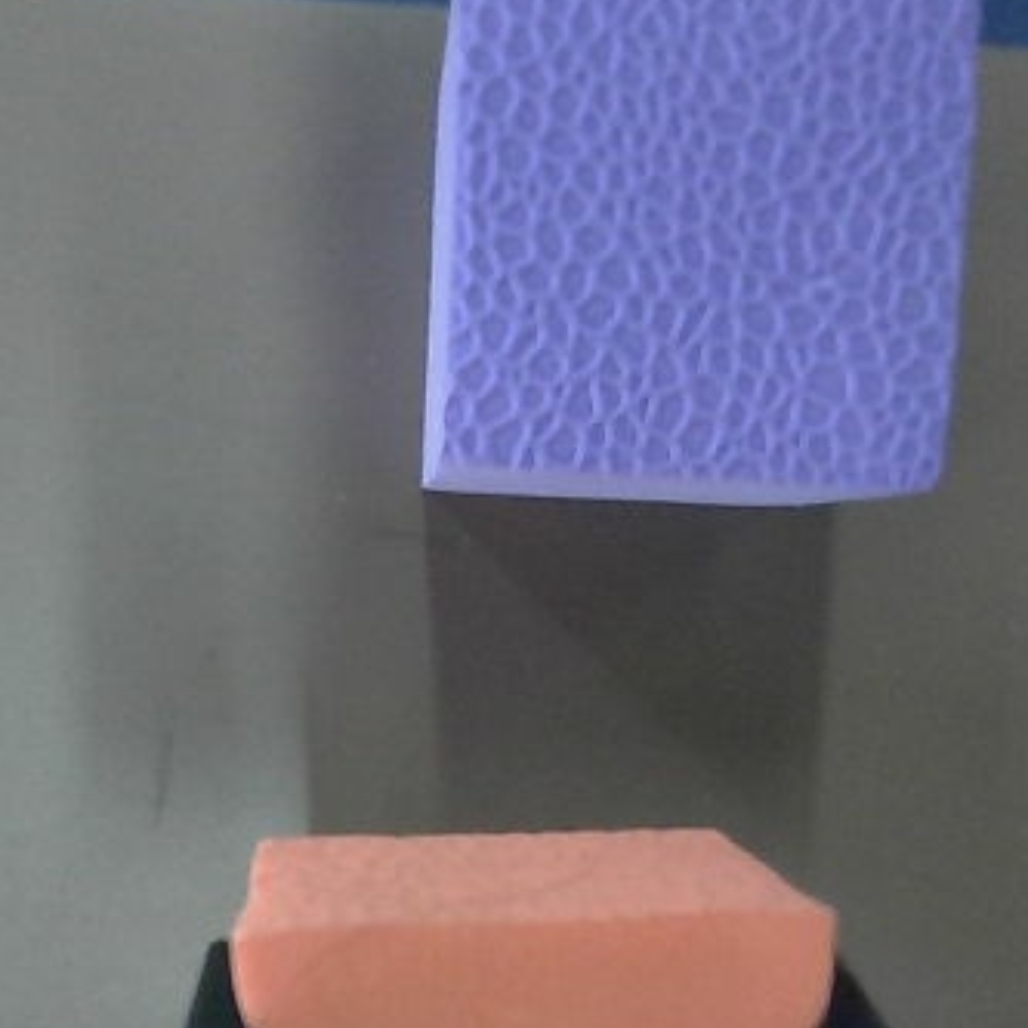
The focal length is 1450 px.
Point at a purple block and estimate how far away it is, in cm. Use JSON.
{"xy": [708, 152], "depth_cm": 16.0}
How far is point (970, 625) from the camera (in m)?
0.229
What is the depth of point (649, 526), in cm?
22.5
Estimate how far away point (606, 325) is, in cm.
16.1
